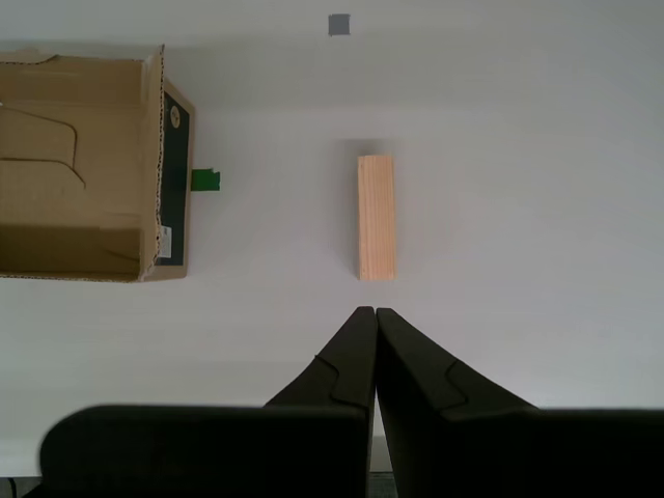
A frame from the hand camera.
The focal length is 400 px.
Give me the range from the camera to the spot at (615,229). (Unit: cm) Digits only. 46.6
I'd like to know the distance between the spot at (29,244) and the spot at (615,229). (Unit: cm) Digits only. 67.9
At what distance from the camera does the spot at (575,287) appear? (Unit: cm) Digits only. 46.4
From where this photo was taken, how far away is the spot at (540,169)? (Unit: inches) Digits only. 18.4
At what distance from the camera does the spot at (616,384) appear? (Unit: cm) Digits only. 46.0
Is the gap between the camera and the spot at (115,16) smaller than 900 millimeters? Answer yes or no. yes
